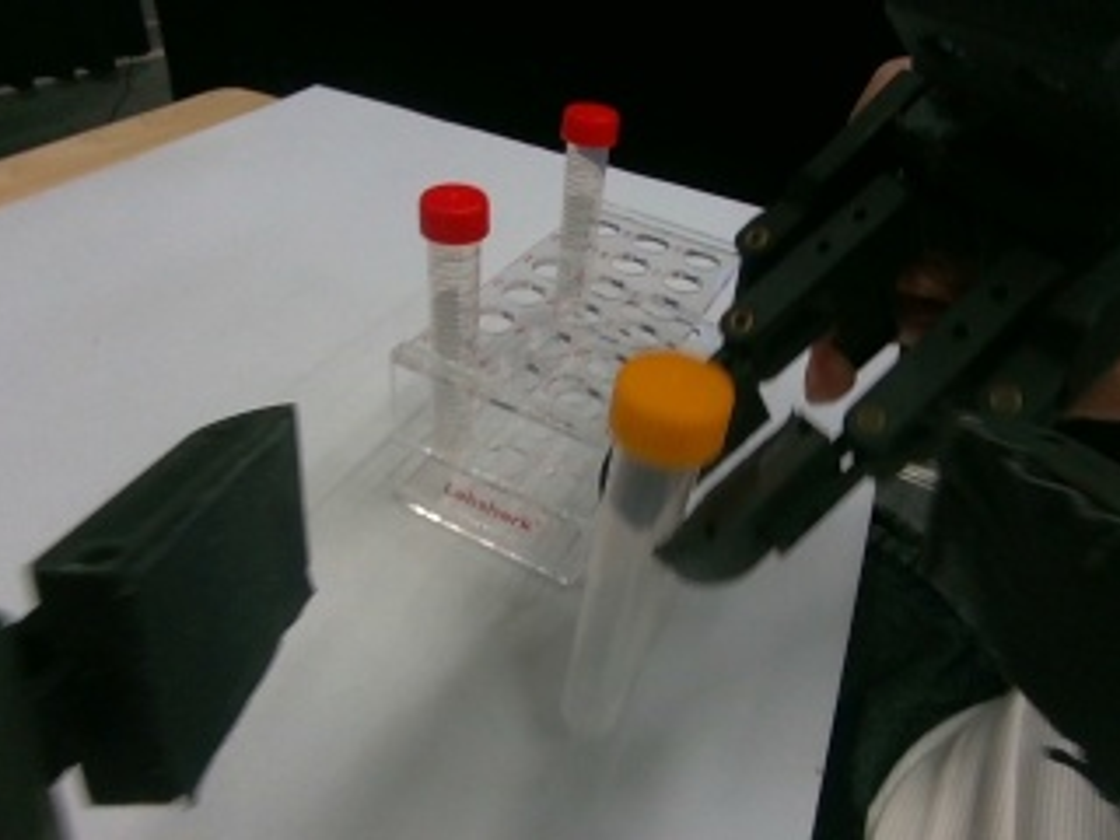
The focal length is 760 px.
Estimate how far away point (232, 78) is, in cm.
137.6
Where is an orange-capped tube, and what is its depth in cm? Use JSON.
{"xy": [673, 390], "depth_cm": 13.3}
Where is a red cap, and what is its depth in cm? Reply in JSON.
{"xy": [456, 201], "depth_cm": 22.3}
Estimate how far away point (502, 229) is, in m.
0.48
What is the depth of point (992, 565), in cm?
7.5
